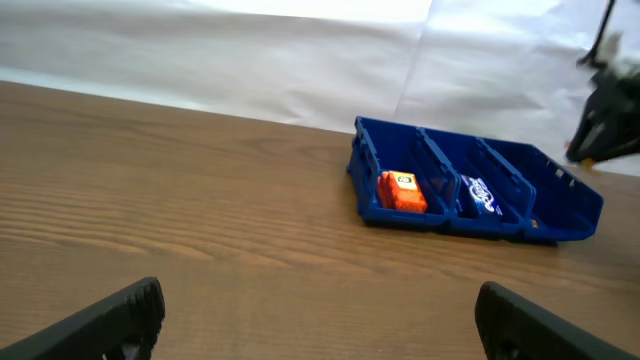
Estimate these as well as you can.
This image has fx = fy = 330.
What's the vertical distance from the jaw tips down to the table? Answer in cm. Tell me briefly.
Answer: I'd estimate 16.6 centimetres.
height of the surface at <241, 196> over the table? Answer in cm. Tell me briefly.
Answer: Its height is 0.0 centimetres.
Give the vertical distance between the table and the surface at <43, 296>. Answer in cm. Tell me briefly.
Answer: It's 0.0 centimetres up.
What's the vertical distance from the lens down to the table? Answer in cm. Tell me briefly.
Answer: The camera is at 24.7 centimetres.
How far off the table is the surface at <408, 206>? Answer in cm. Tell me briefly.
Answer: Its height is 3.8 centimetres.
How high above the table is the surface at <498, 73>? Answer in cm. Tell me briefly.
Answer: Its height is 16.1 centimetres.
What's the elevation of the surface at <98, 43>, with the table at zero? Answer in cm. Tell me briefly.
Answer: It's 8.9 centimetres up.
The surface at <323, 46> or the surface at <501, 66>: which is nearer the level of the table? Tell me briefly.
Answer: The surface at <323, 46> is lower.
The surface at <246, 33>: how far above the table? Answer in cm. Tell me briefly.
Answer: It's 14.7 centimetres up.
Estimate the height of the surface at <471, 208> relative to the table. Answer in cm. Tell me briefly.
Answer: It's 4.0 centimetres up.
